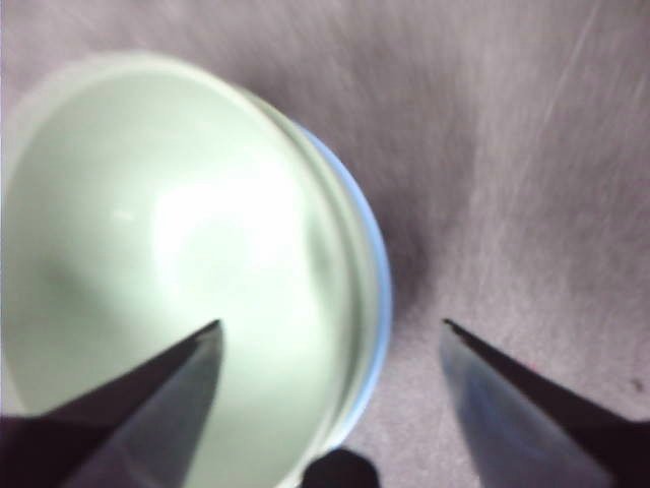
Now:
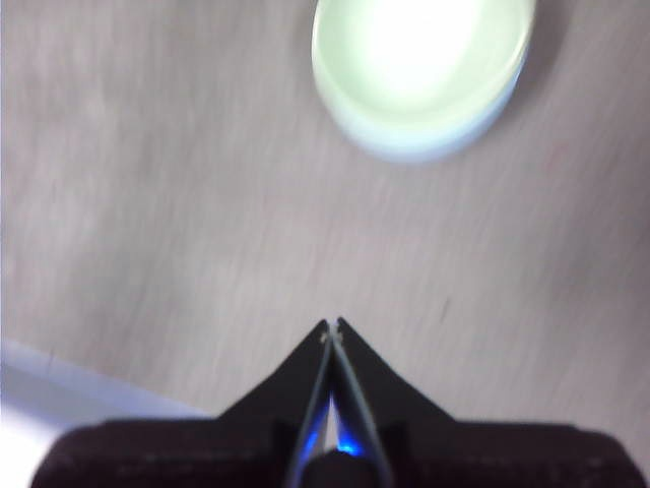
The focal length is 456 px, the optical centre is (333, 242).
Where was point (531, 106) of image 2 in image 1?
[457, 267]
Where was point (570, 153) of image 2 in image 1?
[553, 351]
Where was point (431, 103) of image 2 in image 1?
[280, 317]
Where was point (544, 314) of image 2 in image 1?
out of view
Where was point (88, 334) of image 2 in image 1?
out of view
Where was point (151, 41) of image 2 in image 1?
out of view
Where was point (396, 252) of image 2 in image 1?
out of view
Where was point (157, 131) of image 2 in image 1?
out of view
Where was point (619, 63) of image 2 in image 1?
[599, 148]
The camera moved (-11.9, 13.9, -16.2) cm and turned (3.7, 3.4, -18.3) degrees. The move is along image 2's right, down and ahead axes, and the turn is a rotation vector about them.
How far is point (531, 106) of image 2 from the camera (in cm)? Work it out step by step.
Match in image 1: (457, 267)
Lens distortion: small
Corrected for the turn = (457, 267) rotated by (-3.7, -3.4, 18.3) degrees = (411, 329)
Parallax in y = 329 - 106 = 223 px
Pixels from centre = 329 - 242 = 87 px
Depth = (focal length * move down - pixels from centre * move ahead) / parallax = (456 * 13.9 - 87 * (-16.2)) / 223 = (6338.4 - (-1409.4)) / 223 = 7747.8 / 223 = 34.7 cm
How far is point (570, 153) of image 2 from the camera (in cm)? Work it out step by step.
Match in image 1: (553, 351)
Lens distortion: small
Corrected for the turn = (553, 351) rotated by (-3.7, -3.4, 18.3) degrees = (476, 439)
Parallax in y = 439 - 153 = 286 px
Pixels from centre = 439 - 242 = 197 px
Depth = (focal length * move down - pixels from centre * move ahead) / parallax = (456 * 13.9 - 197 * (-16.2)) / 286 = (6338.4 - (-3191.4)) / 286 = 9529.8 / 286 = 33.3 cm
